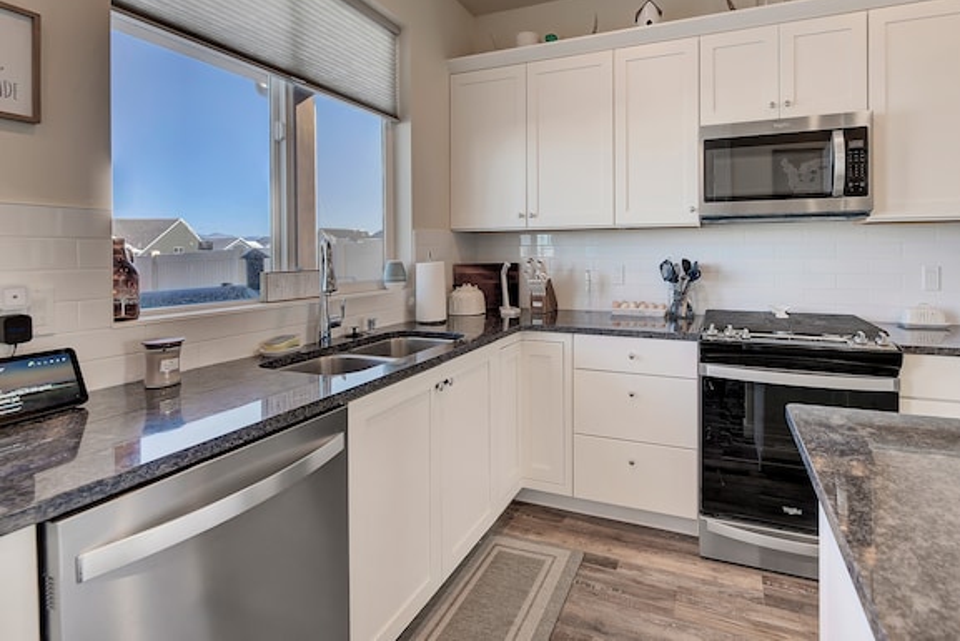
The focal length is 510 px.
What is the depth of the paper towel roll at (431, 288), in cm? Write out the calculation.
Endpoints: (431, 260), (431, 324)
Actual size ≈ 32.4 cm
Size in pixels = 324 − 260 = 64 px
Distance from the camera = focal length × actual size ÷ size in pixels = 510 × 32.4 ÷ 64 = 258.2 cm
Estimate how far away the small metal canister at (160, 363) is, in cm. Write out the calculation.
Endpoints: (163, 338), (163, 388)
Actual size ≈ 13.6 cm
Size in pixels = 388 − 338 = 50 px
Distance from the camera = focal length × actual size ÷ size in pixels = 510 × 13.6 ÷ 50 = 138.7 cm
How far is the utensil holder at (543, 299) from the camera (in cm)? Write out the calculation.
Endpoints: (546, 279), (546, 315)
Actual size ≈ 21.0 cm
Size in pixels = 315 − 279 = 36 px
Distance from the camera = focal length × actual size ÷ size in pixels = 510 × 21.0 ÷ 36 = 297.5 cm
